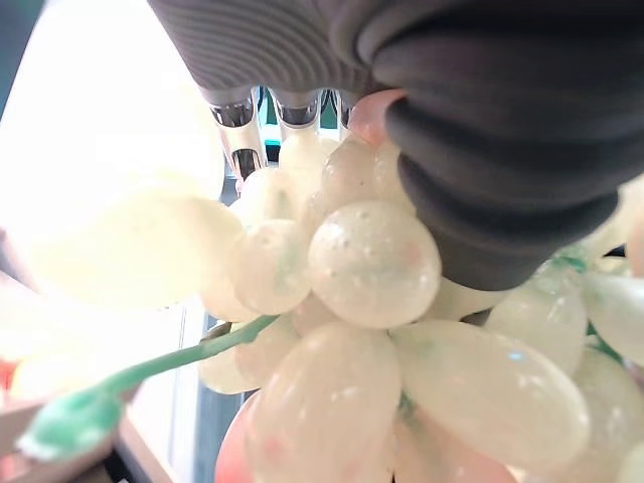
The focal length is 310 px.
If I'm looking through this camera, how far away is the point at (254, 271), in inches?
2.9 in.

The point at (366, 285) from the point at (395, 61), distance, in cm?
They're about 4.1 cm apart.

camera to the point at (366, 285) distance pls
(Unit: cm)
It's roughly 6.6 cm from the lens.

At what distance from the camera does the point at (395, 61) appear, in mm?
It's roughly 52 mm from the lens.

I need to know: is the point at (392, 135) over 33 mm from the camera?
yes

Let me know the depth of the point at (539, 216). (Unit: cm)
Approximately 5.8 cm.

